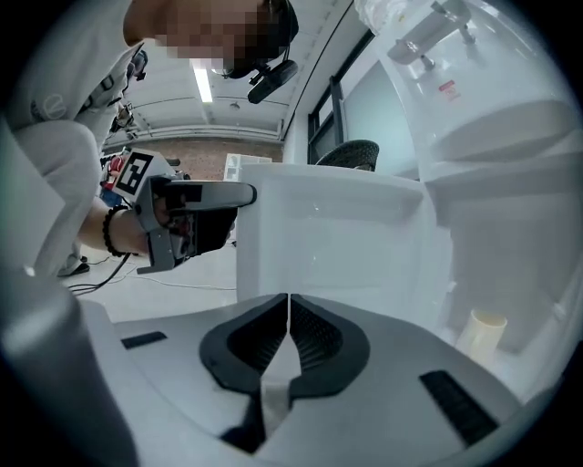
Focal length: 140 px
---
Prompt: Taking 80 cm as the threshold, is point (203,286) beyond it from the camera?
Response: no

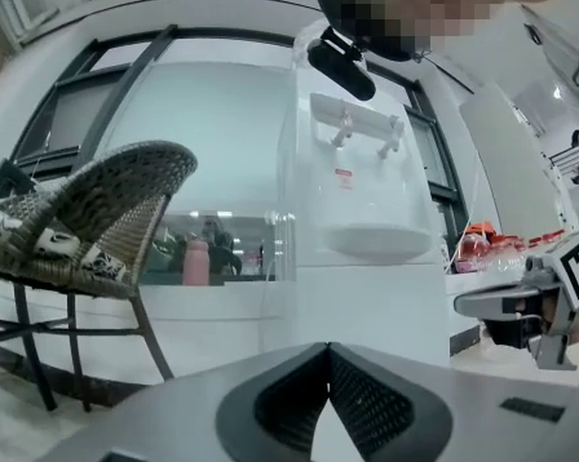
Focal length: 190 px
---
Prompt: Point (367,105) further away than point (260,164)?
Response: no

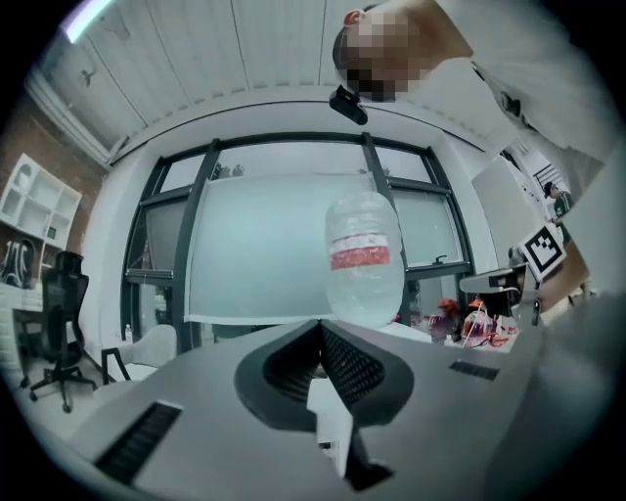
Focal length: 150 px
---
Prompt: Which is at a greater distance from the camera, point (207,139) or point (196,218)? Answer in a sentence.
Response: Of point (207,139) and point (196,218), the one with the larger depth is point (207,139).

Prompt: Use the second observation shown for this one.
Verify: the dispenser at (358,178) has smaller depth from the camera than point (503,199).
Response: yes

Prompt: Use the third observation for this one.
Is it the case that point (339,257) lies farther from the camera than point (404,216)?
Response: no

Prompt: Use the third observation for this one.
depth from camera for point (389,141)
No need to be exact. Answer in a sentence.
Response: Seen from the camera, point (389,141) lies at a depth of 143 cm.

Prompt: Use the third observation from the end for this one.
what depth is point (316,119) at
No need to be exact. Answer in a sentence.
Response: The depth of point (316,119) is 223 cm.

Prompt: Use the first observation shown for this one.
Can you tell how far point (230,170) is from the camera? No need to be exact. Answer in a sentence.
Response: The distance from the camera to point (230,170) comes out to 272 cm.

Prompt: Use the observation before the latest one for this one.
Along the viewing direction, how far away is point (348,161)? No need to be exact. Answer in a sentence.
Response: Point (348,161) appears at a camera distance of 36 cm.

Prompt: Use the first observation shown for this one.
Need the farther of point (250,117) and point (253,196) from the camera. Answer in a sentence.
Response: Between point (250,117) and point (253,196), the object deeper in the scene is point (250,117).

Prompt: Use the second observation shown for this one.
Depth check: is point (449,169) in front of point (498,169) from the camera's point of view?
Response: no

